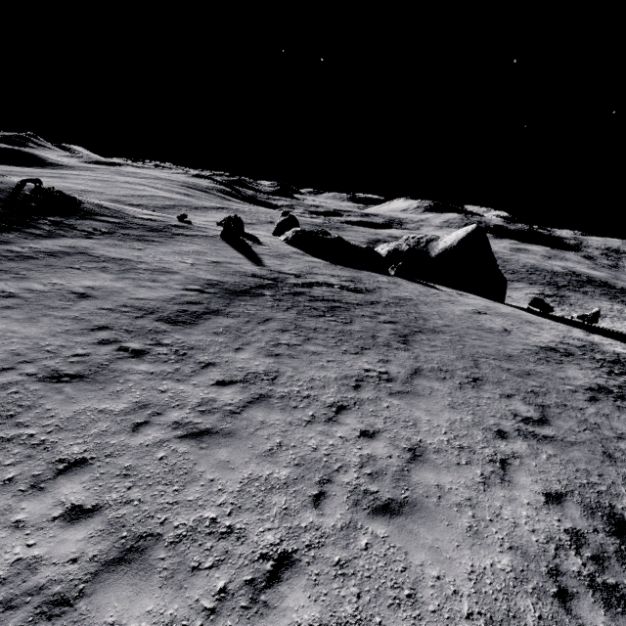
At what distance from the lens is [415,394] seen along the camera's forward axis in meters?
9.80

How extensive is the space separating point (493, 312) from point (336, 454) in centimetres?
1763

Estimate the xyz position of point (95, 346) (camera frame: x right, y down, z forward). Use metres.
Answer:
(-6.49, 1.01, 9.33)

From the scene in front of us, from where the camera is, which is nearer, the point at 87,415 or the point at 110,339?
the point at 87,415

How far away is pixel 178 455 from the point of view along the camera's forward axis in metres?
6.29

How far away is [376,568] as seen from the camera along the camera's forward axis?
16.1ft

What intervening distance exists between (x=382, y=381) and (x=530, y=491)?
4.47 meters

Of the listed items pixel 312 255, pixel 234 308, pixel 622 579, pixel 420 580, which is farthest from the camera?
pixel 312 255

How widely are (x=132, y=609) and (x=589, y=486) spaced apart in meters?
9.41

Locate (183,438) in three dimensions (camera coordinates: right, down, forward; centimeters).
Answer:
(-277, 269, 669)

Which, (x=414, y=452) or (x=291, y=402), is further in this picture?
(x=291, y=402)

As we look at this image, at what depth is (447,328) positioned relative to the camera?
1577 centimetres

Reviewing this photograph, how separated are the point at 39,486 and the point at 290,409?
16.2ft

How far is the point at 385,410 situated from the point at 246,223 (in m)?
66.7

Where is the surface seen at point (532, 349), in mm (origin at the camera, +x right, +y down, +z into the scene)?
(10512, 1756, 14984)

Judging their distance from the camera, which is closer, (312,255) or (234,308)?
(234,308)

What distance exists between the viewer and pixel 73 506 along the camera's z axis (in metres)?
5.05

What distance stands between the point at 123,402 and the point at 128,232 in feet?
60.1

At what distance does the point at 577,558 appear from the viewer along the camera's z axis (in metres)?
5.62

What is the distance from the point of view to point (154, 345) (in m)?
9.91

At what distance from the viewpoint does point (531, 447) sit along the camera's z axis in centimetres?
833

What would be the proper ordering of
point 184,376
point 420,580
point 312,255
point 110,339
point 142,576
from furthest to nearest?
point 312,255
point 110,339
point 184,376
point 420,580
point 142,576

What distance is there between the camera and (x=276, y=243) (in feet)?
95.9
